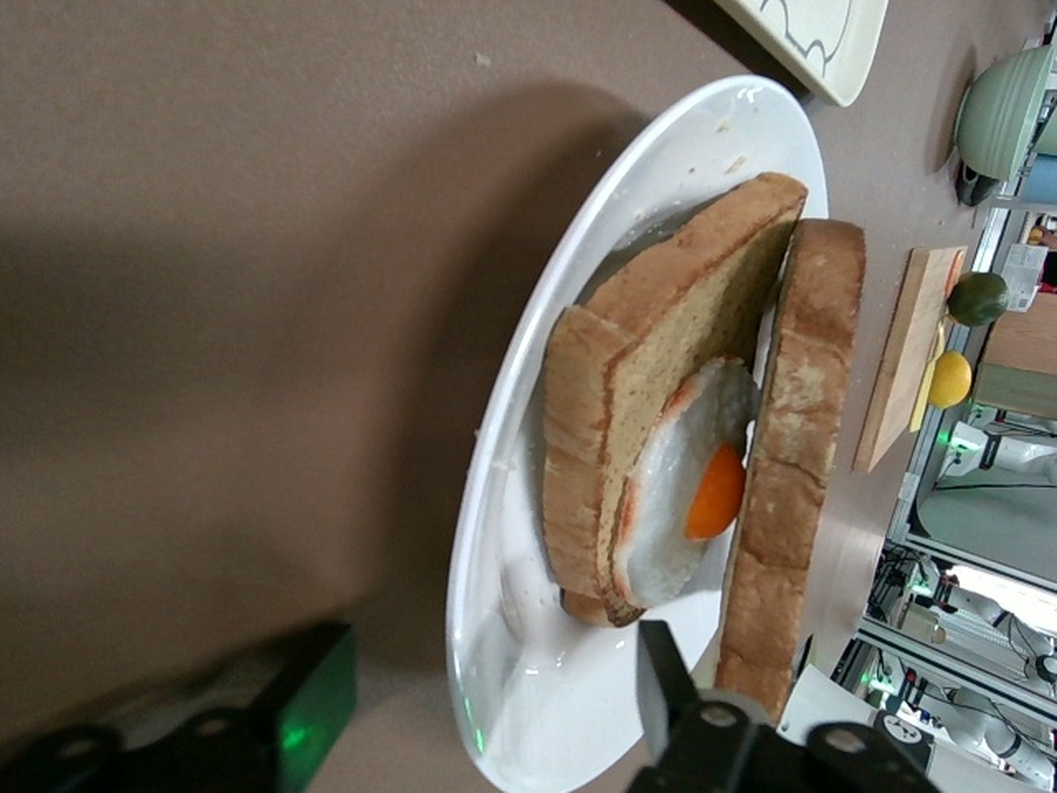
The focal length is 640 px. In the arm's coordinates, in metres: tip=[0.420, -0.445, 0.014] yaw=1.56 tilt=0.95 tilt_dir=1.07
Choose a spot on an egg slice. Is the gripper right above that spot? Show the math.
Egg slice: at (661, 446)
Where the gripper would land: (493, 645)
Error right in the image ≈ 0.050 m
Error up in the image ≈ 0.043 m
Image right, in the arm's axes = (cos(yaw), sin(yaw)) = (cos(1.56), sin(1.56)) = (0.011, 1.000)
Image up, in the arm's axes = (-sin(yaw), cos(yaw)) = (-1.000, 0.011)
Move = error right * image right + error up * image up = 0.050 * (0.011, 1.000) + 0.043 * (-1.000, 0.011) = (-0.042, 0.050) m
New position = tip + move = (0.420, -0.445) + (-0.042, 0.050) = (0.378, -0.395) m
Length of the move = sqrt((-0.042)^2 + 0.050^2) = 0.065 m
Lined up (within 0.02 m)? 0.065 >= 0.02, so no
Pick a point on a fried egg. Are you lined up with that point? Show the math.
Fried egg: at (694, 496)
Where the gripper would land: (493, 645)
Error right in the image ≈ 0.067 m
Error up in the image ≈ 0.018 m
Image right, in the arm's axes = (cos(yaw), sin(yaw)) = (cos(1.56), sin(1.56)) = (0.011, 1.000)
Image up, in the arm's axes = (-sin(yaw), cos(yaw)) = (-1.000, 0.011)
Move = error right * image right + error up * image up = 0.067 * (0.011, 1.000) + 0.018 * (-1.000, 0.011) = (-0.017, 0.067) m
New position = tip + move = (0.420, -0.445) + (-0.017, 0.067) = (0.403, -0.378) m
Length of the move = sqrt((-0.017)^2 + 0.067^2) = 0.069 m
Lined up (within 0.02 m)? 0.069 >= 0.02, so no
